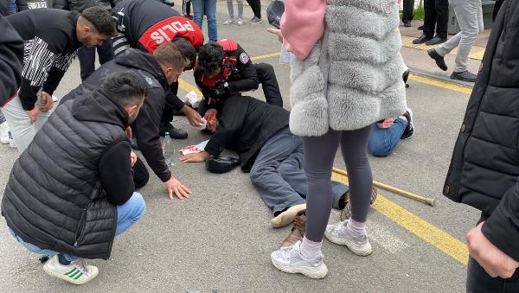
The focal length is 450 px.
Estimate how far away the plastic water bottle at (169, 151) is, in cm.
386.5
